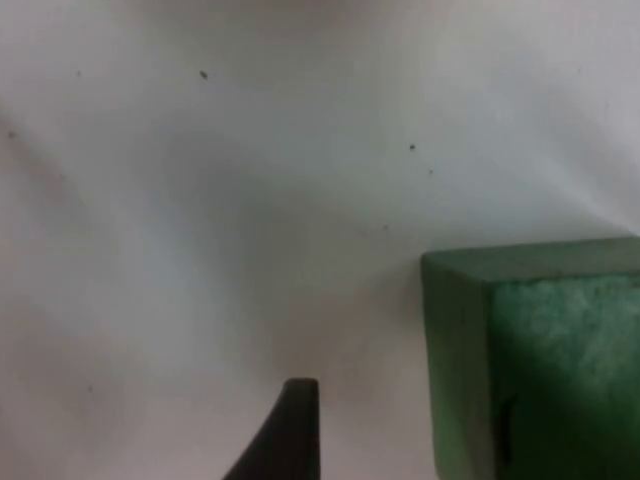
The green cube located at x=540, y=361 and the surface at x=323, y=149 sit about 7cm from each other.
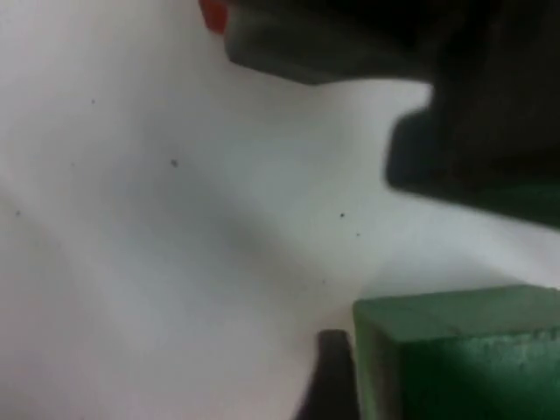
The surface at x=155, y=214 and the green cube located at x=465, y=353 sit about 8cm from each other.
